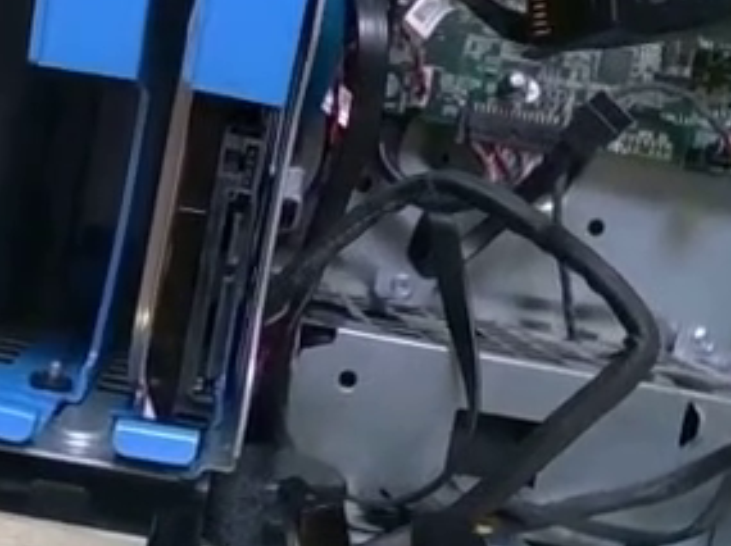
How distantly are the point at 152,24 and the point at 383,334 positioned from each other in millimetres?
105

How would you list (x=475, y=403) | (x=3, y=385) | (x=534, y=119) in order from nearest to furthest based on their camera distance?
1. (x=3, y=385)
2. (x=475, y=403)
3. (x=534, y=119)

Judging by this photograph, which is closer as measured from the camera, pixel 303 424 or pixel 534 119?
pixel 303 424

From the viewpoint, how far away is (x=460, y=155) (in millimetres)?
335

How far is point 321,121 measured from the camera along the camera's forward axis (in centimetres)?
24.3

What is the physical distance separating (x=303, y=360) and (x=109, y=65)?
0.323 ft

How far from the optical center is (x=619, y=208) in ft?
1.181

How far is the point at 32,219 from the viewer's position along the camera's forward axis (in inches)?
11.89

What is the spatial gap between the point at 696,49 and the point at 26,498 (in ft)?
0.848

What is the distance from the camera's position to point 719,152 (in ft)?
1.104

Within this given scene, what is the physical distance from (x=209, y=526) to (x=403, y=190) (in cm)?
13.7

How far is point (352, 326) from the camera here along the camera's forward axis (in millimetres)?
263

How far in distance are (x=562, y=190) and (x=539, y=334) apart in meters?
0.049

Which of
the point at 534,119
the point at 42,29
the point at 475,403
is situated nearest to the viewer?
the point at 42,29

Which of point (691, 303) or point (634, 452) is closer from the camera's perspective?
point (634, 452)

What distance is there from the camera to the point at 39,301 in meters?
0.320

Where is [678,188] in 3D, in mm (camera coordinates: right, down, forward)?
(105, -29, 362)

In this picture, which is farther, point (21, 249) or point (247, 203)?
point (21, 249)

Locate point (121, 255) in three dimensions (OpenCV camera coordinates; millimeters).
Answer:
(-56, -4, 229)

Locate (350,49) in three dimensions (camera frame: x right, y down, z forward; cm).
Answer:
(-0.4, -5.1, 23.1)

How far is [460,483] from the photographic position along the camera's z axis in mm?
262

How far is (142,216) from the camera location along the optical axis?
230mm

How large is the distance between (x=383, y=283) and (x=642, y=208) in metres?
0.093
